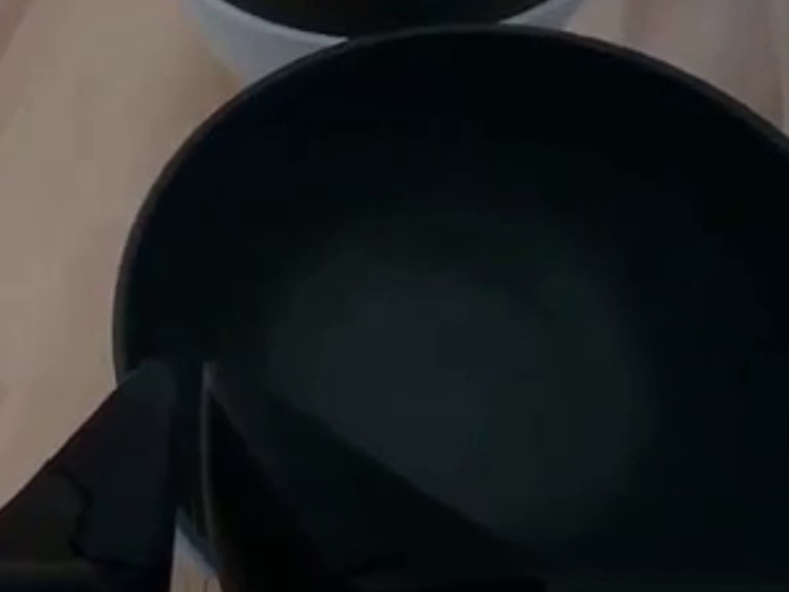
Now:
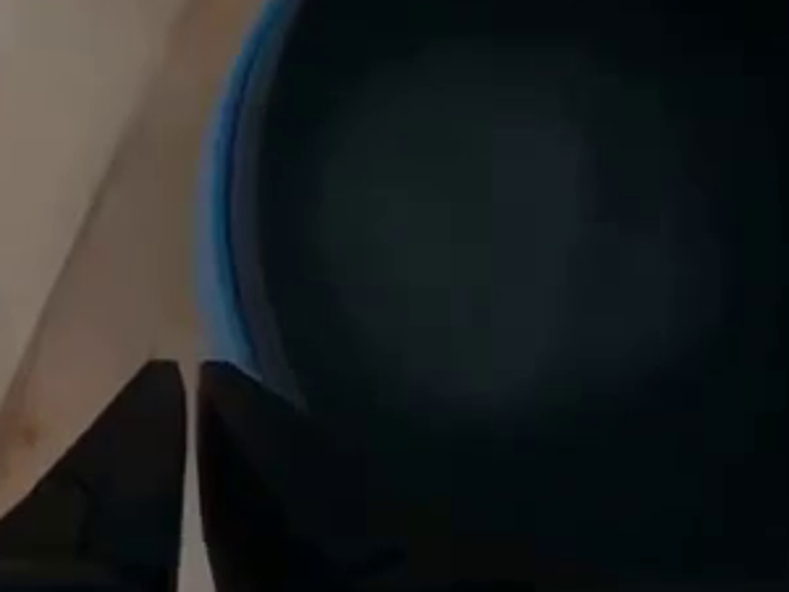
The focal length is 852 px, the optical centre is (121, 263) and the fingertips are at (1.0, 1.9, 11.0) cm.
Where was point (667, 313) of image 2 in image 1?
[629, 420]
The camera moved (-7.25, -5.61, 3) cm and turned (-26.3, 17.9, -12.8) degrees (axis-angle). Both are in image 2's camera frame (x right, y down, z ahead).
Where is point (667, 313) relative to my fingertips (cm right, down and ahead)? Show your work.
Same point in image 1: (629, 420)
Lens distortion: small
Without the rotation = (629, 420) rotated by (26.3, -17.9, 12.8) degrees = (315, 96)
Shift in x = 315 - 667 = -352 px
Pixels from centre = 315 - 121 = 194 px
Depth = (focal length * move right - pixels from centre * move ahead) / shift = (852 * (-7.25) - 194 * 3) / (-352) = (-6177 - 582) / (-352) = -6759 / (-352) = 19.2 cm
Right of the camera = (x - centre x) * depth / focal length = (667 - 121) * 19.2 / 852 = 12.3 cm
Down from the camera = (y - centre y) * depth / focal length = (313 - 263) * 19.2 / 852 = 1.1 cm
From the fingertips = (right, down, depth) - fingertips = (12.3, 1.1, 19.2) - (1.0, 1.9, 11.0) = (11.3, -0.8, 8.2) cm
Between the fingers? no
